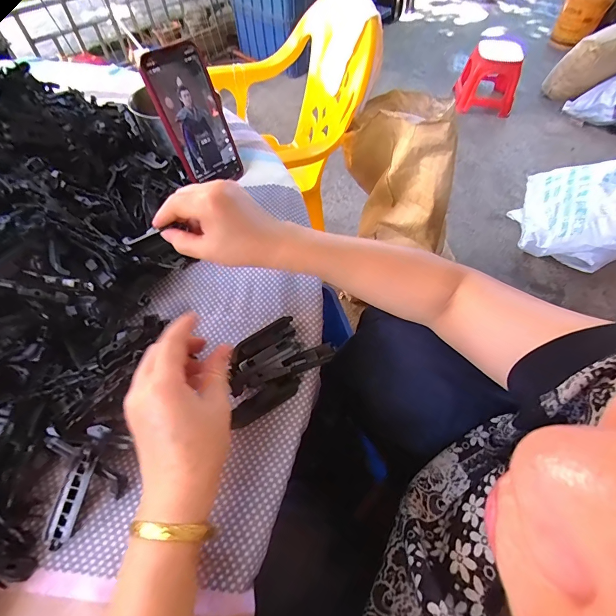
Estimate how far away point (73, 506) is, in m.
0.259
